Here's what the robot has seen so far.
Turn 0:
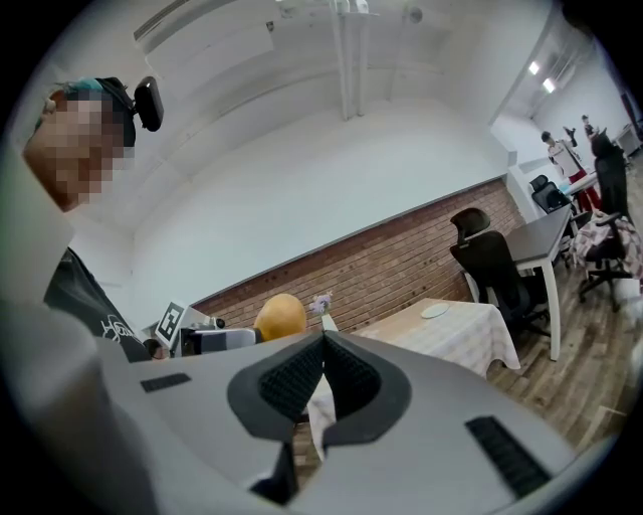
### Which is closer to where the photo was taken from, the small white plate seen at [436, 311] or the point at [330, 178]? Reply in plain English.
The nearer one is the small white plate seen at [436, 311].

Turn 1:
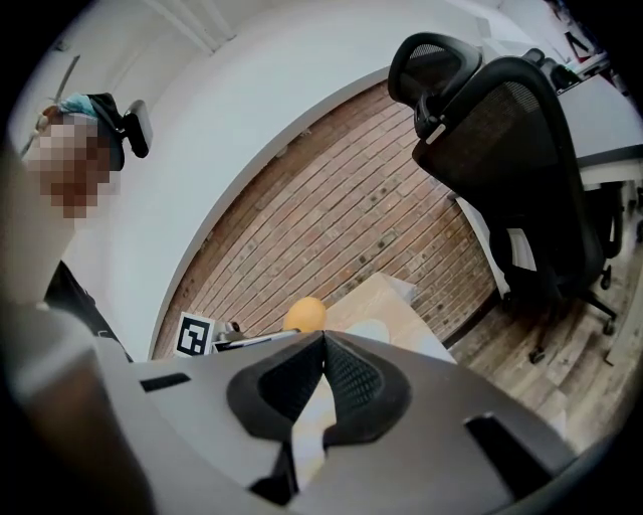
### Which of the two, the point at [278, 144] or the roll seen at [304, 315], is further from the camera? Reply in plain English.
I'd go with the point at [278, 144].

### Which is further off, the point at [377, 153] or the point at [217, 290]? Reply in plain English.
That would be the point at [217, 290].

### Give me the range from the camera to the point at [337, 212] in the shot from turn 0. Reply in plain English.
1.22 meters or so.

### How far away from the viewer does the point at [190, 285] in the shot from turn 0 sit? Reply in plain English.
I'd say 1.28 meters.

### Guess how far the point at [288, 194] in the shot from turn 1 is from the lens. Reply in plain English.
Roughly 0.70 meters.

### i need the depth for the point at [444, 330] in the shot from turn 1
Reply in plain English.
0.70 meters, roughly.

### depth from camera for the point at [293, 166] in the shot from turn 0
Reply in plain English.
Approximately 1.38 meters.

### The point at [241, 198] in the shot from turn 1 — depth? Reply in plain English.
The point at [241, 198] in the shot from turn 1 sits about 0.73 meters away.

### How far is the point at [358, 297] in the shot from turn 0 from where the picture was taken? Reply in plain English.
Looks like 1.20 meters.

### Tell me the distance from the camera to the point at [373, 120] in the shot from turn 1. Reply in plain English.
0.59 meters from the camera.

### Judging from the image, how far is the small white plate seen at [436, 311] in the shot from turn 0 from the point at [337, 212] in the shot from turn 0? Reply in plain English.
Close to 0.98 meters.

